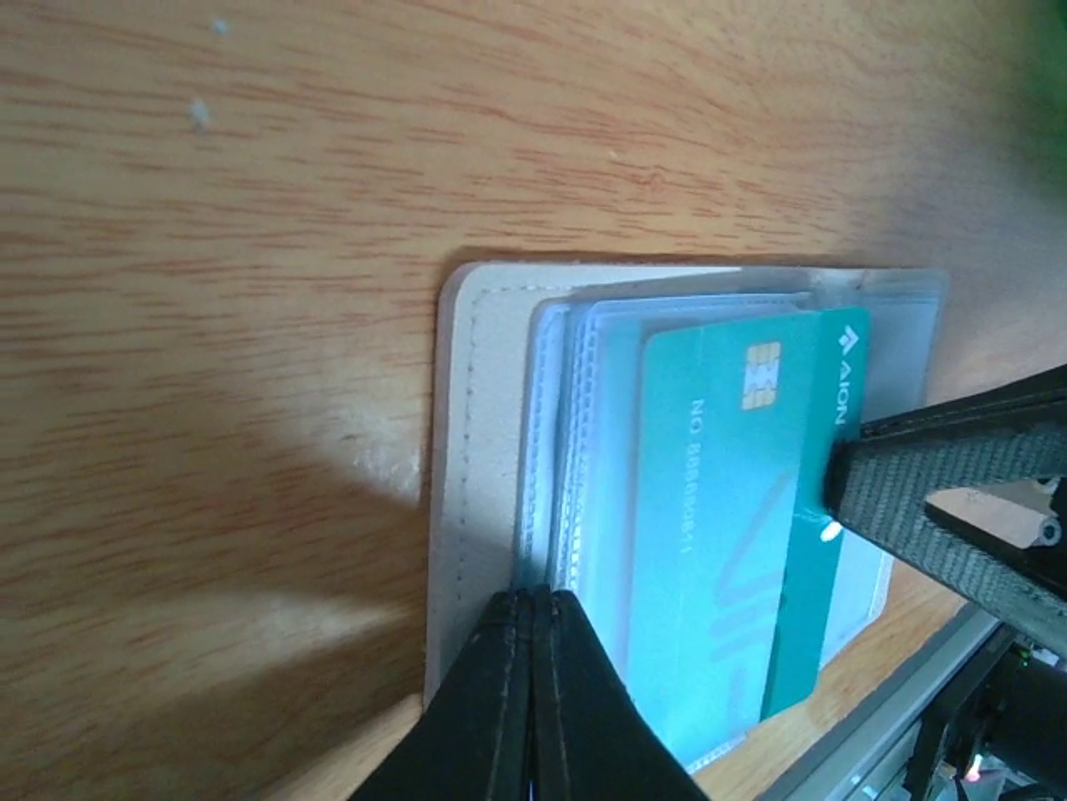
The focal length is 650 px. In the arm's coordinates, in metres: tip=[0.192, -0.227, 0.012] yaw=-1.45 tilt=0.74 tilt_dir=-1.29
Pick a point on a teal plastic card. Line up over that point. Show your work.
Teal plastic card: at (751, 401)
Where the gripper would land: (505, 606)
Gap right in the picture ≈ 0.041 m
Gap up in the picture ≈ 0.027 m
Picture right, in the arm's axes = (cos(yaw), sin(yaw)) = (cos(-1.45), sin(-1.45)) = (0.121, -0.993)
Picture up, in the arm's axes = (-sin(yaw), cos(yaw)) = (0.993, 0.121)
Move = gap right × picture right + gap up × picture up = 0.041 × (0.121, -0.993) + 0.027 × (0.993, 0.121) = (0.032, -0.037) m
Goal = tip + move = (0.192, -0.227) + (0.032, -0.037) = (0.224, -0.264) m
Distance to move = √(0.032² + (-0.037)²) = 0.049 m
Lined up already (within 0.02 m)? 0.049 ≥ 0.02, so no
